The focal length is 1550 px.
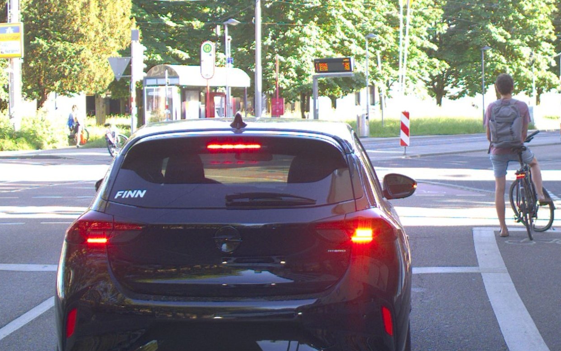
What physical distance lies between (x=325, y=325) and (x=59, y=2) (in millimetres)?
58463

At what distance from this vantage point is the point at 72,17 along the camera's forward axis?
63121 mm

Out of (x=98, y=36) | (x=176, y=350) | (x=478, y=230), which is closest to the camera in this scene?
(x=176, y=350)

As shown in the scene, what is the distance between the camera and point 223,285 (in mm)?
6952

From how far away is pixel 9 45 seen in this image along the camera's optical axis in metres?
56.4

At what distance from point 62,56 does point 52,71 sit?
5.20 ft

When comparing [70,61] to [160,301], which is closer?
[160,301]

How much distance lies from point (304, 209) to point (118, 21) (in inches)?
2264

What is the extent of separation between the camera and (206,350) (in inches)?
272

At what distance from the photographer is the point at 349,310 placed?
6.92 metres

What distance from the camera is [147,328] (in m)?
6.99

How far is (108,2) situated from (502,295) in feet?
169

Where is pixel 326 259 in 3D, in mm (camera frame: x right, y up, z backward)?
(208, -375, -6992)

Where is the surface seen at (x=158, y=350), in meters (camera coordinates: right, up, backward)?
(-0.55, -0.78, -7.02)

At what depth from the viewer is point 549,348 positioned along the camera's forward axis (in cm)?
980

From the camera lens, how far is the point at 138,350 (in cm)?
711

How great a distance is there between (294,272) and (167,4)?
7170cm

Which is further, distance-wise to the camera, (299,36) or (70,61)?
(299,36)

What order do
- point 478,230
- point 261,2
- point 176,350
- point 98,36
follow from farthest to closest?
1. point 261,2
2. point 98,36
3. point 478,230
4. point 176,350

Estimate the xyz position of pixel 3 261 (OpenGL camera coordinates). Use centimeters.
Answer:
(-267, -82, -1509)

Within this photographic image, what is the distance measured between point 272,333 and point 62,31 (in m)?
58.2

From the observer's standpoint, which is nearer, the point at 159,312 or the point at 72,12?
the point at 159,312

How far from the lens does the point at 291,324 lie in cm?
691
